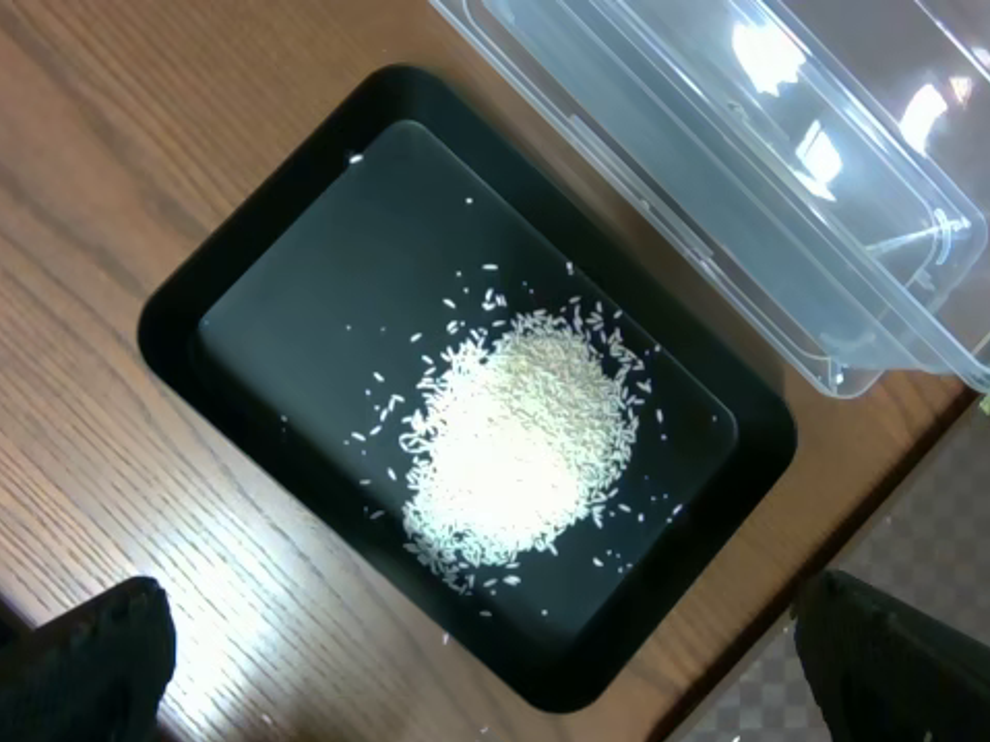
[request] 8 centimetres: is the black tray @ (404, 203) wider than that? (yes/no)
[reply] yes
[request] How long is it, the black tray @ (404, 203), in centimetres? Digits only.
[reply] 29.5
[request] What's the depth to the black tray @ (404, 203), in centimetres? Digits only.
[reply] 34.8
